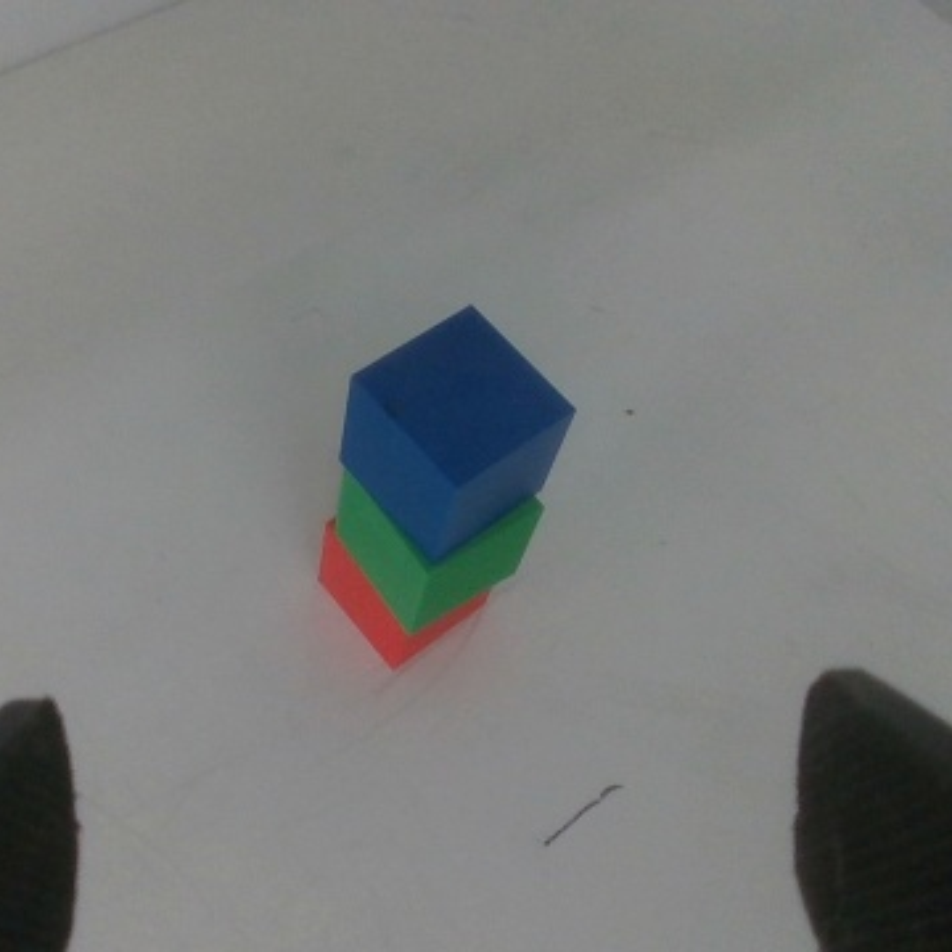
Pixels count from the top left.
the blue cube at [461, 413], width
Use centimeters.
I'd say 6.9 cm.

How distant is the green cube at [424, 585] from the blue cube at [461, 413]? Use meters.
I get 0.068 m.

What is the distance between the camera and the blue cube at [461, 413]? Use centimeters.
Somewhere near 37.9 cm.

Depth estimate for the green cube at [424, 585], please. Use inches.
Roughly 16.3 in from the viewpoint.

